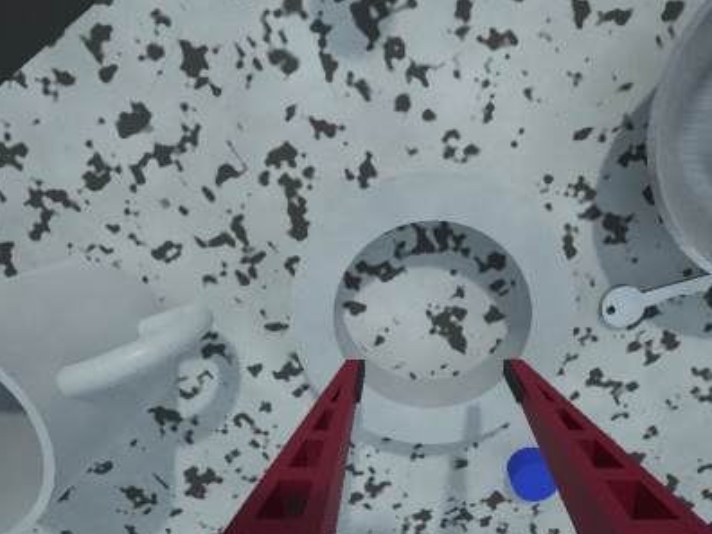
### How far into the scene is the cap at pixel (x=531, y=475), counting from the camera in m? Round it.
0.19 m

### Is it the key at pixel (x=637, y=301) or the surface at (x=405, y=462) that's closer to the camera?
the key at pixel (x=637, y=301)

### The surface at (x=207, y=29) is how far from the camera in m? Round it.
0.18 m

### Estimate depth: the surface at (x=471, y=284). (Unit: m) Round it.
0.19 m

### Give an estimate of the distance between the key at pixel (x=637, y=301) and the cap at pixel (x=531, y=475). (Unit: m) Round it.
0.09 m

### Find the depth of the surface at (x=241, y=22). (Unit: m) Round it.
0.17 m

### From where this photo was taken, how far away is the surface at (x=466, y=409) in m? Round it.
0.17 m

